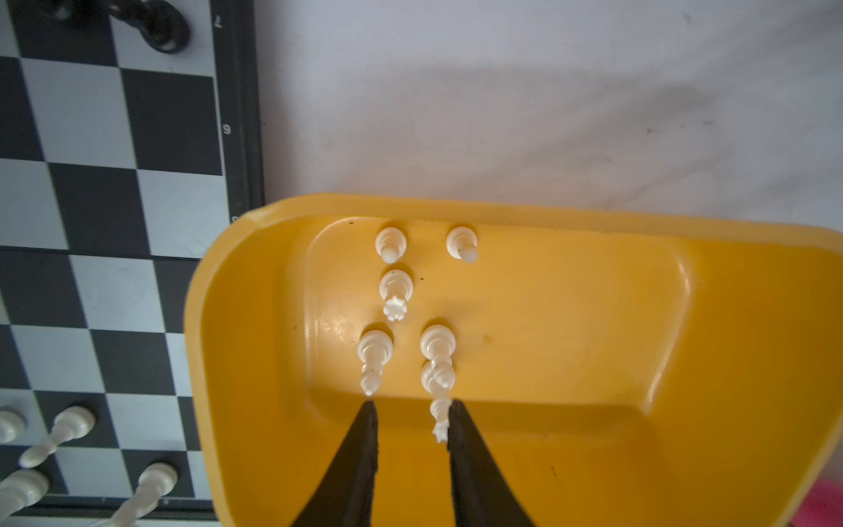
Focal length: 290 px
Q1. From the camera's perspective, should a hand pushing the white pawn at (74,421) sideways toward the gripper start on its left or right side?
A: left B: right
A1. A

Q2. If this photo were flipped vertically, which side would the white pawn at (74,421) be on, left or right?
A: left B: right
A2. A

